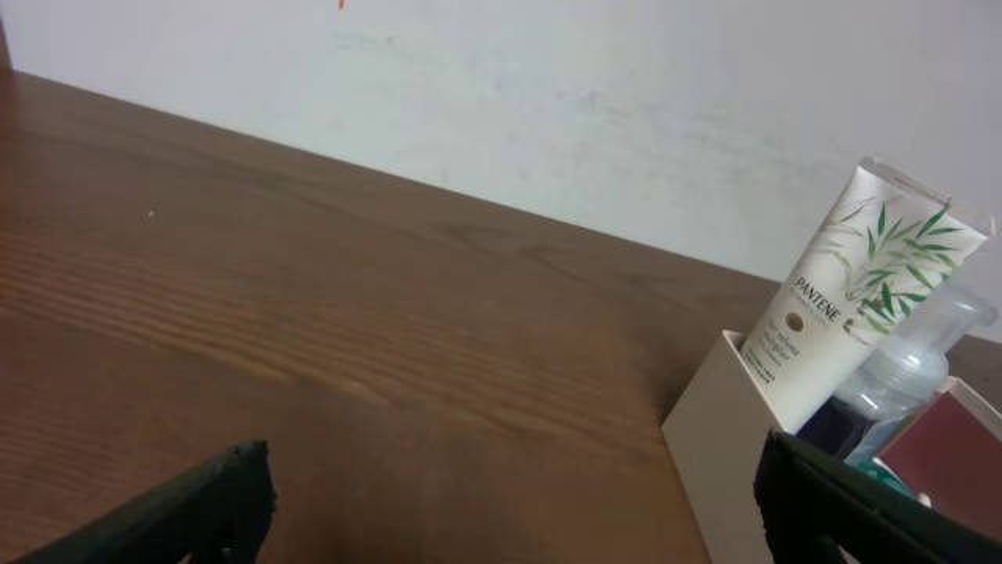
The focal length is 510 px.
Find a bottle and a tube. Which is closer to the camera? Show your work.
Bottle: pixel (888, 389), depth ≈ 27.9 cm
Tube: pixel (896, 240), depth ≈ 23.2 cm
Comparison: 23.2 < 27.9
Closer: tube
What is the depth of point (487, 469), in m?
0.29
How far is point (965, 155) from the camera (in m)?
0.56
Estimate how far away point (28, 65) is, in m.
0.55
